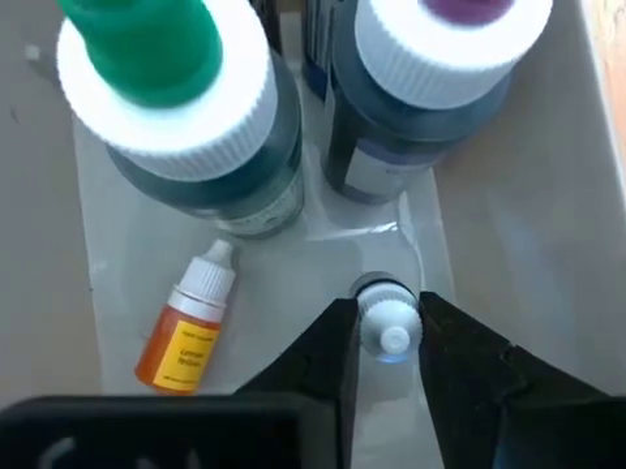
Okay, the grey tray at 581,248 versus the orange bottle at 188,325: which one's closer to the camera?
grey tray
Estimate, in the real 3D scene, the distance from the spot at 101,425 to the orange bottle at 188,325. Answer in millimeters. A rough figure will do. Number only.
97
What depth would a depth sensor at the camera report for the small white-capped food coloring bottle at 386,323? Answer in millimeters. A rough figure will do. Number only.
90
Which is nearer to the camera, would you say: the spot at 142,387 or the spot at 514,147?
spot at 514,147
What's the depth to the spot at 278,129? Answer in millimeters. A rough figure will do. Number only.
71
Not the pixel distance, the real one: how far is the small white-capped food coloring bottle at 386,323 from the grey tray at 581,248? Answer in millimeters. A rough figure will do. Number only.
44
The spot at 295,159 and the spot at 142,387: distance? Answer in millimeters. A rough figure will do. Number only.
104
